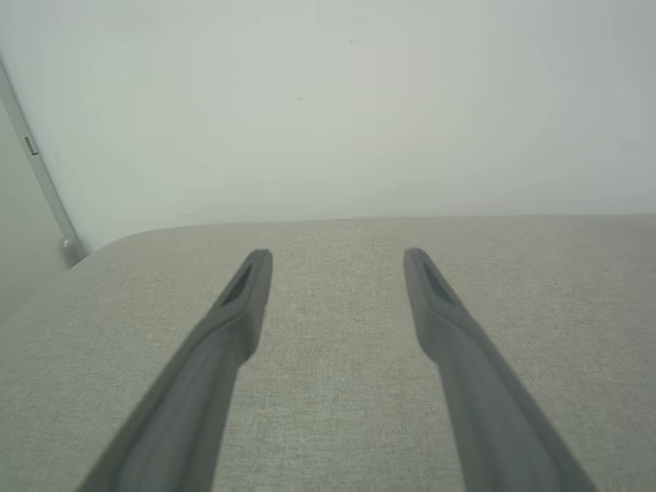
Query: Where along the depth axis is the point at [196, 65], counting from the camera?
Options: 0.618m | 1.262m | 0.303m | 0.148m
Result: 0.618m
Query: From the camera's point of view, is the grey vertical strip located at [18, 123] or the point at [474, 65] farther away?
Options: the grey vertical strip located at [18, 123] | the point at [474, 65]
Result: the grey vertical strip located at [18, 123]
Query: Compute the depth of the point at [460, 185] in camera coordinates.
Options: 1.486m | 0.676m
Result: 0.676m
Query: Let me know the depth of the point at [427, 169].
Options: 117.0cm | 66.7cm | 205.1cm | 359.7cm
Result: 66.7cm
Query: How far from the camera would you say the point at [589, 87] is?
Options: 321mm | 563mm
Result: 563mm
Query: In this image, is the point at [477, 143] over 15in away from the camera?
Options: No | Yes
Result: Yes
